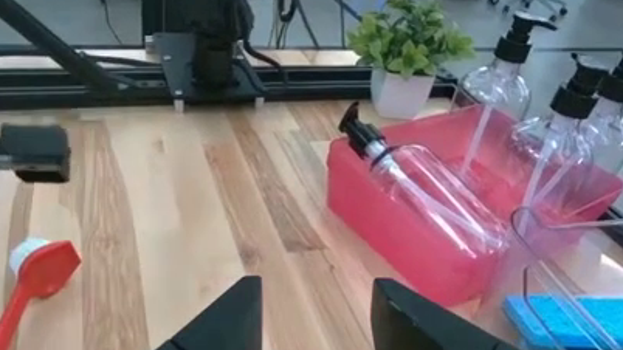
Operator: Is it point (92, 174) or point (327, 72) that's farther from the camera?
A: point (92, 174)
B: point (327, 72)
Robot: B
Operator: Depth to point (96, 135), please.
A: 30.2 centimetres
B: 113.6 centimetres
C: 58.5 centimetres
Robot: C
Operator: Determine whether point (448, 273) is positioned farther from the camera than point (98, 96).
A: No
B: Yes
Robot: A
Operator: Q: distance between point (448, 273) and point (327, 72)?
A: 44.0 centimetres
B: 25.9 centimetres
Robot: A
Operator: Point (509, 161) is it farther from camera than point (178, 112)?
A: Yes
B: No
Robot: B
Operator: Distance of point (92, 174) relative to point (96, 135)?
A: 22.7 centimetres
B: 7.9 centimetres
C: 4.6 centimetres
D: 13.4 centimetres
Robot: B
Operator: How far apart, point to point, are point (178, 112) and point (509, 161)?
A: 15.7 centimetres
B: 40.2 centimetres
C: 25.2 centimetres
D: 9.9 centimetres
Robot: B
